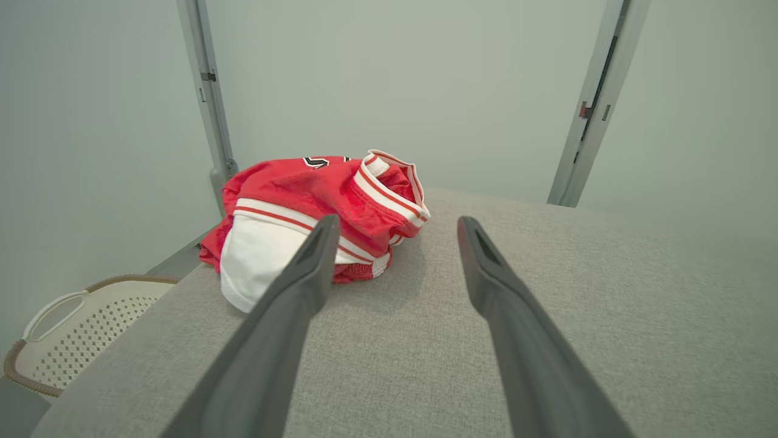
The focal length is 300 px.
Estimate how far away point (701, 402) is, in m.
0.198
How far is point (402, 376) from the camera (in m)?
0.217
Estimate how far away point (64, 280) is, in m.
0.508
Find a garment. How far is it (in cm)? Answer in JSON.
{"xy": [284, 192], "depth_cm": 26.4}
